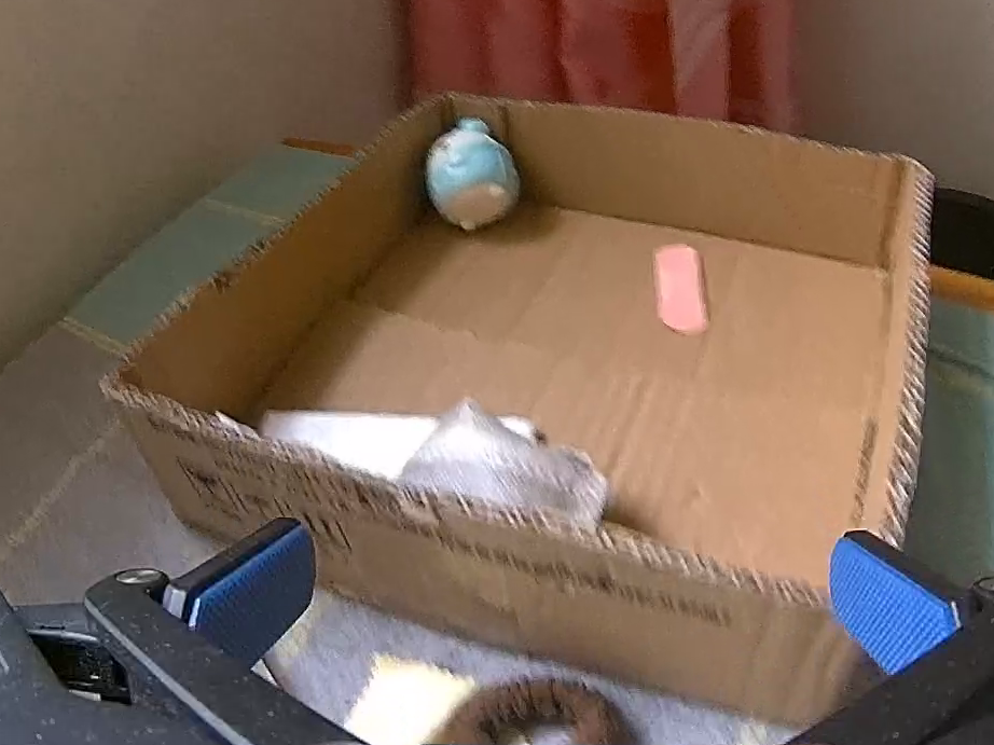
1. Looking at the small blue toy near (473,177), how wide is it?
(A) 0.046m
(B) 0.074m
A
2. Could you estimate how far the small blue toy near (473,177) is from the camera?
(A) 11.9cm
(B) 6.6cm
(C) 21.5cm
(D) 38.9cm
D
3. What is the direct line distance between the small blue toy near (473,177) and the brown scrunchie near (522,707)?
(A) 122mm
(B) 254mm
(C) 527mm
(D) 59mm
B
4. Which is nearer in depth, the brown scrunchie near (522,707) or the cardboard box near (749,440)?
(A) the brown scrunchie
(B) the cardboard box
A
